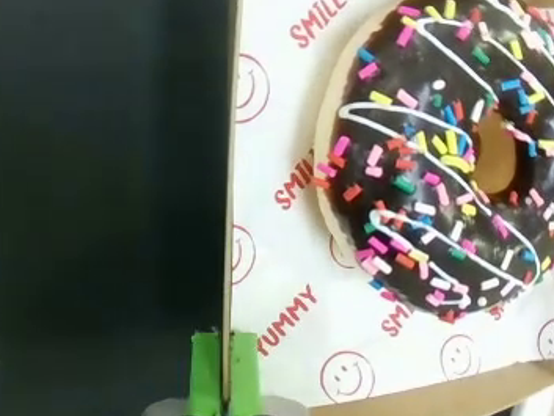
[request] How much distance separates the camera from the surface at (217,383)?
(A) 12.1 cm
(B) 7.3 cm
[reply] A
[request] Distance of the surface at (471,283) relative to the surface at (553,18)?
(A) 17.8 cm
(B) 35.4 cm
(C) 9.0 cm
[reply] C
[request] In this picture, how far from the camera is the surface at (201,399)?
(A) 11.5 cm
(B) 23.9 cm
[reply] A
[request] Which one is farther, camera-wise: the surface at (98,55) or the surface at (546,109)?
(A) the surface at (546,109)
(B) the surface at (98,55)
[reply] B
